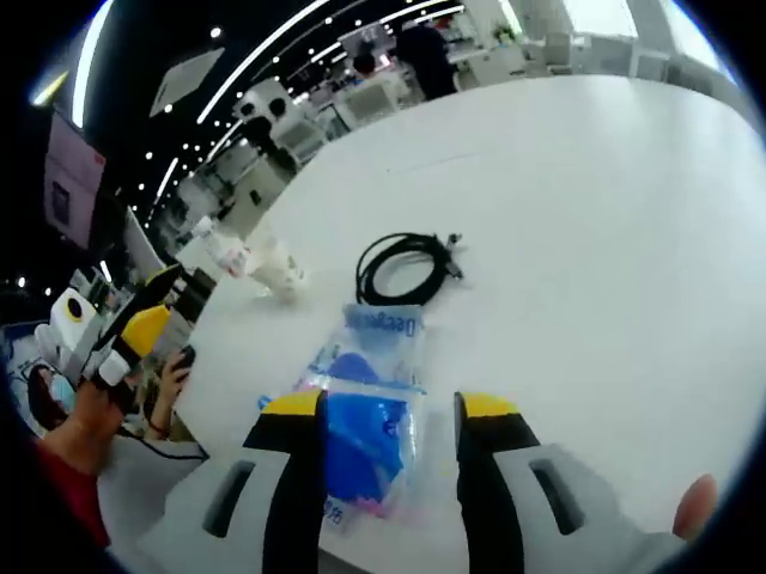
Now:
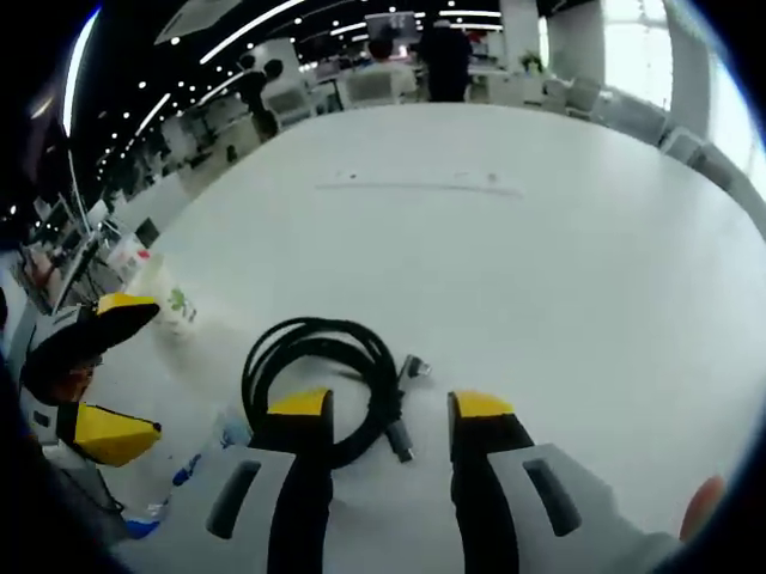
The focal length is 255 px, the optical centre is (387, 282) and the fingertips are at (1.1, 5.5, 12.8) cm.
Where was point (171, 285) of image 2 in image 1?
[286, 254]
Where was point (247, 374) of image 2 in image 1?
[359, 276]
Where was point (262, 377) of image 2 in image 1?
[368, 274]
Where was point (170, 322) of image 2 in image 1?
[287, 279]
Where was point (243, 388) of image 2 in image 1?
[355, 288]
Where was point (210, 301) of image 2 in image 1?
[311, 266]
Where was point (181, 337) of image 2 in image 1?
[294, 292]
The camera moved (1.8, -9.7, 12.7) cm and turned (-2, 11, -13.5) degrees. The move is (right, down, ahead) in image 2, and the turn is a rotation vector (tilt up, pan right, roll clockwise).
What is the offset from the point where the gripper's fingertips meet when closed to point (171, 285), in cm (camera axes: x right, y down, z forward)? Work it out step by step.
In image 1: (286, 254)
Lens distortion: too large to triangulate
Depth: about 18.0 cm
Right of the camera: about -20.9 cm
Down from the camera: about 0.2 cm
Offset = (right, down, depth) - fingertips = (-20.9, 0.2, 18.0) - (1.1, 5.5, 12.8) = (-22.0, -5.3, 5.2) cm
Between the fingers? no
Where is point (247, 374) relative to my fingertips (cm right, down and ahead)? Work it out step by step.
In image 1: (359, 276)
Lens distortion: too large to triangulate
Depth: about 16.2 cm
Right of the camera: about -10.7 cm
Down from the camera: about 7.0 cm
Offset = (right, down, depth) - fingertips = (-10.7, 7.0, 16.2) - (1.1, 5.5, 12.8) = (-11.8, 1.5, 3.4) cm
Between the fingers? no
